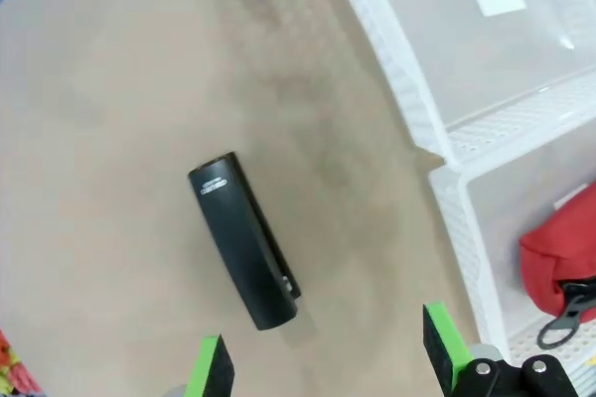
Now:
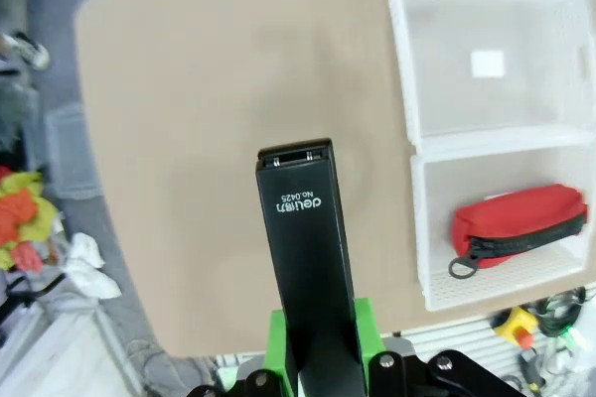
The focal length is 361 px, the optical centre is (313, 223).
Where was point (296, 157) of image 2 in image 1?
moved
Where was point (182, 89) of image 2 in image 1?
[36, 170]
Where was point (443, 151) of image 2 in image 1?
[493, 147]
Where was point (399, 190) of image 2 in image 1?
[423, 235]
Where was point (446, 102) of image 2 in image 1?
[460, 66]
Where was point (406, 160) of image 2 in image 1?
[422, 180]
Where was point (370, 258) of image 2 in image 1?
[401, 353]
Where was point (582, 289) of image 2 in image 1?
out of view
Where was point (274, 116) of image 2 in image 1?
[175, 172]
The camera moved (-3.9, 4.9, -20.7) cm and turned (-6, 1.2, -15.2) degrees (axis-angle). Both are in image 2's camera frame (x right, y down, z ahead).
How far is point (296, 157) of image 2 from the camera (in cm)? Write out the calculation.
Same point in image 1: it moved, so can't triangulate
Estimated depth ≈ 13.1 cm
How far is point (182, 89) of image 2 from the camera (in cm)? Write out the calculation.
Same point in image 1: (36, 170)
Lens distortion: too large to triangulate
Estimated depth ≈ 42.6 cm
